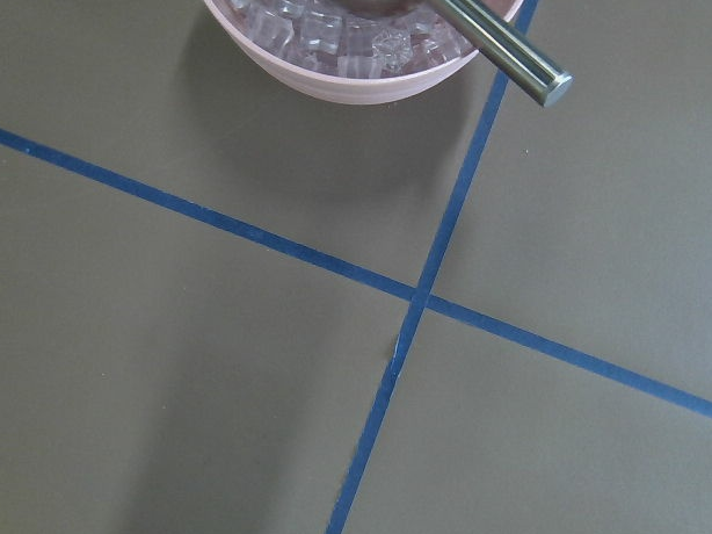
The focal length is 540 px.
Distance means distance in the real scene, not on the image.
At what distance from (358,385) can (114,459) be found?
0.17 metres

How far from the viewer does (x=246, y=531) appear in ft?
1.13

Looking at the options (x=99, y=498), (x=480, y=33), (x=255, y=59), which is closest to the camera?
(x=480, y=33)

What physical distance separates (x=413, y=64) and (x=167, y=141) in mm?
175

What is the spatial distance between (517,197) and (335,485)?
23.0 cm

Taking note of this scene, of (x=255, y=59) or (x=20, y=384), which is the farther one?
(x=20, y=384)

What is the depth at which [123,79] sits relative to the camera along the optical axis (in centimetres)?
37.5

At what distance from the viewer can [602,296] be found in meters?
0.37

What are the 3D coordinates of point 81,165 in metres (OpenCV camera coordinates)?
(-0.188, -0.070, 0.367)

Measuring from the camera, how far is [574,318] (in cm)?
36.8

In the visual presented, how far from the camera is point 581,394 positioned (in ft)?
1.19

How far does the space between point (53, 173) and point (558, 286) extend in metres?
0.35

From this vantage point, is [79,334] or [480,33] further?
[79,334]

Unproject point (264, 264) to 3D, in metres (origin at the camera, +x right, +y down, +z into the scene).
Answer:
(-0.062, -0.002, 0.364)

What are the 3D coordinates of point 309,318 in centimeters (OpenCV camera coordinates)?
(-3.2, 3.5, 36.1)

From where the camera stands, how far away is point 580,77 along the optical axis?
1.272 ft

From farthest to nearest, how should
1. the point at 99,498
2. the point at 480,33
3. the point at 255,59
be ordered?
the point at 99,498
the point at 255,59
the point at 480,33

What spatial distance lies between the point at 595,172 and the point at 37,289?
0.39m

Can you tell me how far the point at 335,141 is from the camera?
1.232 ft

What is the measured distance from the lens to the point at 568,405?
36.1 cm

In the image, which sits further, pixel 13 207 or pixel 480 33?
pixel 13 207

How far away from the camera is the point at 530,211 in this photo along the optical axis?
37.5 cm

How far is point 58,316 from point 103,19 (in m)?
0.21
